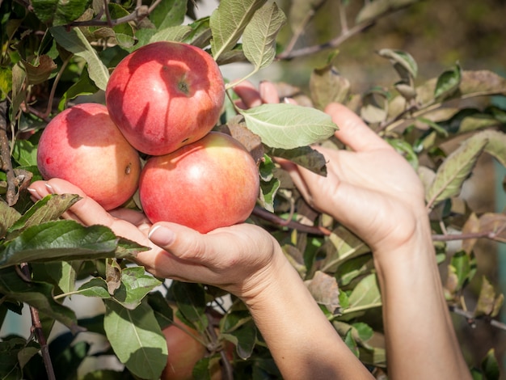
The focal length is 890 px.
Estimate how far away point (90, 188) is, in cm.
55.5
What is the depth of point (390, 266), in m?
0.713
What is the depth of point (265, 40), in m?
0.570
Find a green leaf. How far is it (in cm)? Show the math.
Position in the image: (288, 124)
Endpoints: (245, 120), (336, 128)
Size in pixels = sqrt((336 - 245)**2 + (128 - 120)**2) = 91 px
True size ~ 6.0 cm
Distance = focal length * true size / size in pixels = 890 * 6.0 / 91 = 58.7 cm
